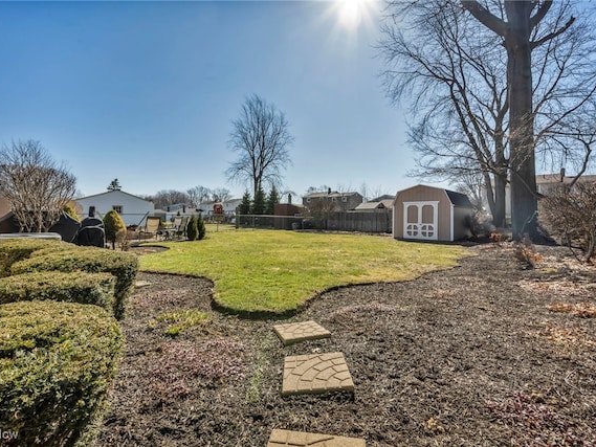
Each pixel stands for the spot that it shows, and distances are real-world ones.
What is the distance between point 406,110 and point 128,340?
50.2 ft

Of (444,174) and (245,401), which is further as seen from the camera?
(444,174)

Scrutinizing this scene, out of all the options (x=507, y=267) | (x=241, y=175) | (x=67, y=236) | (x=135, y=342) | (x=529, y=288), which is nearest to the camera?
(x=135, y=342)

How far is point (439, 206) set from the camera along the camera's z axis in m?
14.3

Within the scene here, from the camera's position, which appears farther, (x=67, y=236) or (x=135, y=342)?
(x=67, y=236)

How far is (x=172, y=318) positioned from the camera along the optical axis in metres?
3.49

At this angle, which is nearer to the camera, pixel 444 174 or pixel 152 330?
pixel 152 330

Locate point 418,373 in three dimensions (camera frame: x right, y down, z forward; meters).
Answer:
(0.98, 1.21, 2.36)

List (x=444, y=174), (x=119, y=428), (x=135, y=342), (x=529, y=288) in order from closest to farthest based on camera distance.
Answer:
(x=119, y=428)
(x=135, y=342)
(x=529, y=288)
(x=444, y=174)

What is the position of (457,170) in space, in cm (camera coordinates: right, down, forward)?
(686, -230, 1257)

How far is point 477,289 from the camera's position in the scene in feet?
16.3

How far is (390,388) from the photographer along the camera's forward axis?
7.06ft

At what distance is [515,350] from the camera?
272cm

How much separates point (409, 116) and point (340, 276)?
11.5 m

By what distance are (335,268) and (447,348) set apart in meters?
3.88

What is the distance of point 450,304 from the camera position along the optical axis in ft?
13.5

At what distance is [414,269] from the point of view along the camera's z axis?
6.74 metres

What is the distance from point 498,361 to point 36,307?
3.40 m

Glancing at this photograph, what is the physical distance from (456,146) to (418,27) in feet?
17.8

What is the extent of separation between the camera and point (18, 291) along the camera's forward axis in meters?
1.95

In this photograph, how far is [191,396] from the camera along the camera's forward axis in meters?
2.07

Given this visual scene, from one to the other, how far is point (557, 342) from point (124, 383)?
3.91 metres

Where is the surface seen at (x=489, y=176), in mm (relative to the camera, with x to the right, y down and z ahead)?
(11973, -2944, 18238)
